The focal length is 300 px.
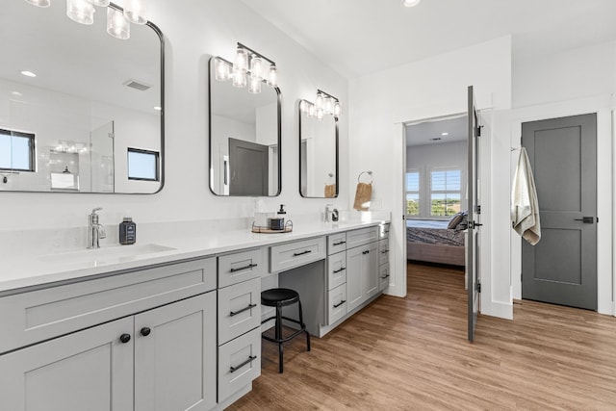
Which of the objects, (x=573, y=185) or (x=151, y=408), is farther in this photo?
(x=573, y=185)

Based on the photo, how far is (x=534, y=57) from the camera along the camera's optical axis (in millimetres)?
3377

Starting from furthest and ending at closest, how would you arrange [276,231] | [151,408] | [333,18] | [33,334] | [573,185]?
[573,185], [333,18], [276,231], [151,408], [33,334]

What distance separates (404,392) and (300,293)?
3.59 feet

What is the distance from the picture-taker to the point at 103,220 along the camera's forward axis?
1.61 metres

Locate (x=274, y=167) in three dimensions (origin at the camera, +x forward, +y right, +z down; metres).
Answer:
(2.71, -0.30, -0.34)

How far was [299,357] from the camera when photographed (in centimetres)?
216

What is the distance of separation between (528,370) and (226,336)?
79.9 inches

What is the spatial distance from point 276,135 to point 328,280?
4.55ft

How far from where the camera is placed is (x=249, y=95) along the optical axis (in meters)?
2.47

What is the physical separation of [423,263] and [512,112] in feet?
9.11

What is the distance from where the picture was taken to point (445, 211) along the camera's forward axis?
24.5ft

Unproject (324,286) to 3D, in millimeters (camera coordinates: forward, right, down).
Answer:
(2438, 139, 667)

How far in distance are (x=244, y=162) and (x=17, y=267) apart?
1564 mm

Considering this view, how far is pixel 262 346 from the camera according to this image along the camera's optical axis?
2.35 meters

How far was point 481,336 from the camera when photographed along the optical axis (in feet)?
8.29

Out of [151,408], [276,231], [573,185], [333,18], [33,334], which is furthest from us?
[573,185]

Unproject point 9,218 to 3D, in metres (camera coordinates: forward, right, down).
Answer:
(1.33, -1.35, 0.06)

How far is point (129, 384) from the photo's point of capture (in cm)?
118

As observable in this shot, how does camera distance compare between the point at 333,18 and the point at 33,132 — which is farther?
the point at 333,18

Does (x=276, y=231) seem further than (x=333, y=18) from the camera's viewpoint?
No

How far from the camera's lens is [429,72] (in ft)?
11.0

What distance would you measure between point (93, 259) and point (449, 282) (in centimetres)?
410
